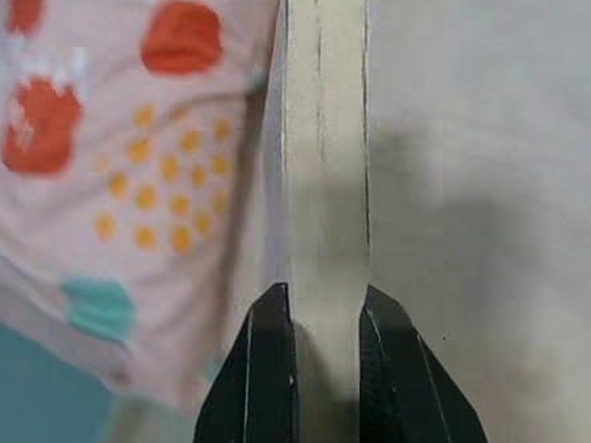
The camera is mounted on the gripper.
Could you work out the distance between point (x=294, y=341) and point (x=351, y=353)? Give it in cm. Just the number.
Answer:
1.1
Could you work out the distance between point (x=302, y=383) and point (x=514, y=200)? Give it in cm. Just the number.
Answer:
21.5
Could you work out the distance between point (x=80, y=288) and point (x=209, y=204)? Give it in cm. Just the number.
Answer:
11.0
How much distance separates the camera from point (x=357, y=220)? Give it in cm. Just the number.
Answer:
9.3
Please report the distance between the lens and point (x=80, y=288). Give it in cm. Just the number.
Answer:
35.2
